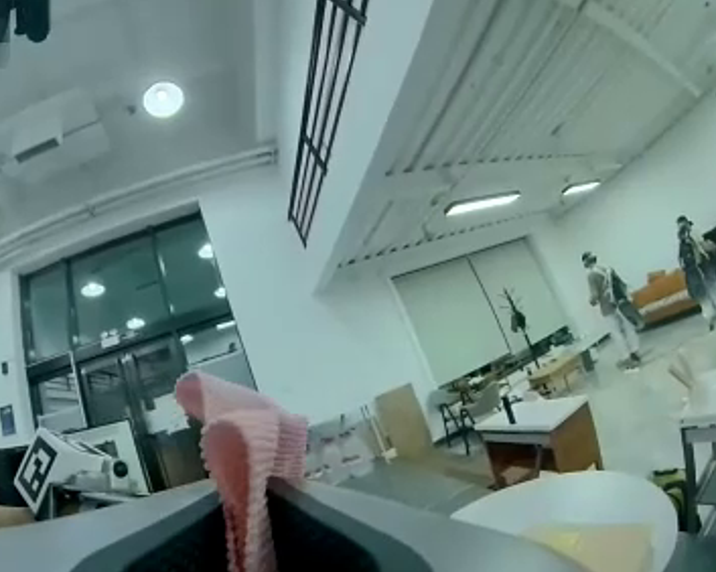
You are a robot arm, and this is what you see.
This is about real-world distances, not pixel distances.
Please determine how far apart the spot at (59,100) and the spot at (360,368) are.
Around 5.56 m.

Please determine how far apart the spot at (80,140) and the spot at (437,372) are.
Around 6.34 m.

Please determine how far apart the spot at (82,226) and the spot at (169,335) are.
Around 2.45 m.

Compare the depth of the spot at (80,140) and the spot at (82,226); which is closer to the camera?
The spot at (80,140).

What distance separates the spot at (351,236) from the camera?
Around 3.38 m.

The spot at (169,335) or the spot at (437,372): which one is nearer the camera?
The spot at (169,335).

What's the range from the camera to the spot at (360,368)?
Around 4.33 m.

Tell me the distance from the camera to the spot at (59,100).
Around 2.49 m.

